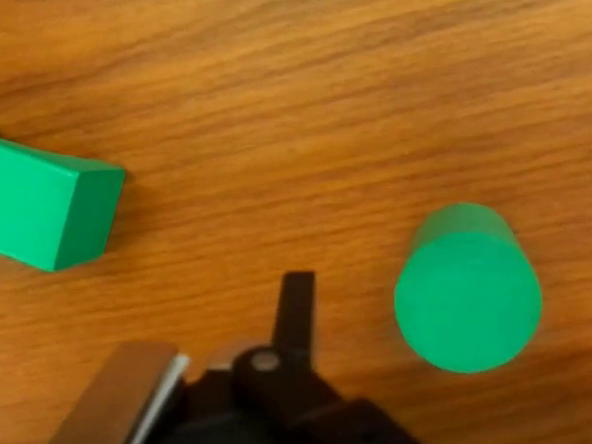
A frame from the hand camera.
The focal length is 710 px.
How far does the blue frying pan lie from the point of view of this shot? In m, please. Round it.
The camera can't see the blue frying pan from here.

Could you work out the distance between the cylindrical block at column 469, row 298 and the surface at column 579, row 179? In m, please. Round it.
0.07 metres

